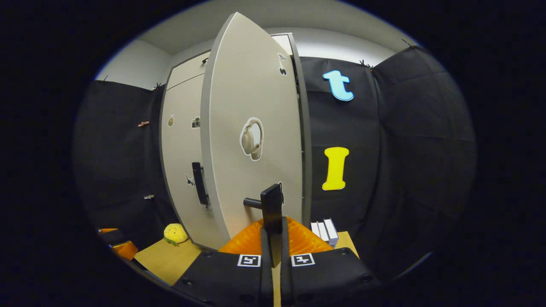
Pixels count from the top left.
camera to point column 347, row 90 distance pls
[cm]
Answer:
Its depth is about 68.5cm.
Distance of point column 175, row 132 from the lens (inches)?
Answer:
Depth: 14.4in.
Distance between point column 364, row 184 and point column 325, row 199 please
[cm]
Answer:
The distance is about 28.7cm.
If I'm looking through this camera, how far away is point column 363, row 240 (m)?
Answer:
That's 0.702m.
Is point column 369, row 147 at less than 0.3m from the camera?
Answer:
nope
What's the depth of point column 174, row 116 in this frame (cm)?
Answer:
36.0cm or so.
